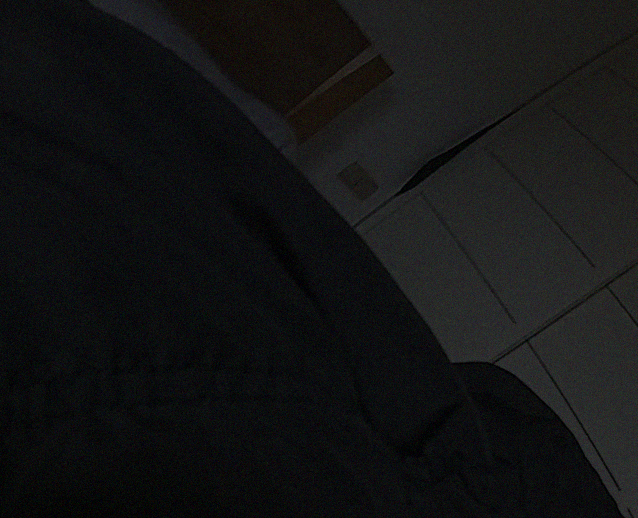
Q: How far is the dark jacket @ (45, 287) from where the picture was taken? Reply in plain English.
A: Its depth is about 0.3 feet.
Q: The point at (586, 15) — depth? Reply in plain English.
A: 6.0 feet.
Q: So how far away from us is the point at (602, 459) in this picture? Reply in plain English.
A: About 4.2 feet from the camera.
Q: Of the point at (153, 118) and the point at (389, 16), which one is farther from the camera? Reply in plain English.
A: The point at (389, 16) sits farther back.
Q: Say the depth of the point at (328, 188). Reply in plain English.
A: I'd say 6.7 feet.
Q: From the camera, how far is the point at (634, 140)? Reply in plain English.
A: Around 5.6 feet.
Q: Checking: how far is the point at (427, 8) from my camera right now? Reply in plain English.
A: Depth: 5.5 feet.
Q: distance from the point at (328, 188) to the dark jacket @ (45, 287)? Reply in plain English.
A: That's roughly 6.5 feet.
